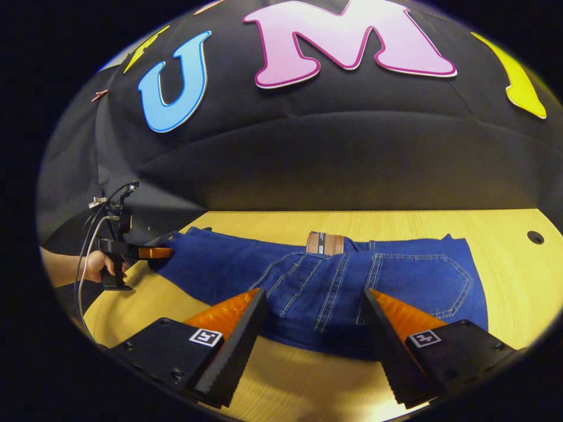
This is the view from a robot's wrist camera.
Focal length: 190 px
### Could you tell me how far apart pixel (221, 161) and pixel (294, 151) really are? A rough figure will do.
Approximately 21 cm.

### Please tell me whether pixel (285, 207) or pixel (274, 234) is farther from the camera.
Pixel (285, 207).

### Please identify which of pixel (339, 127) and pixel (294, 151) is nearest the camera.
Pixel (339, 127).

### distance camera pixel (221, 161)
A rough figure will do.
Approximately 47 cm.

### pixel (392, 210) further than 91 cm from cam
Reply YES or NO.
NO.

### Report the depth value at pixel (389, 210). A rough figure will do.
Approximately 39 cm.

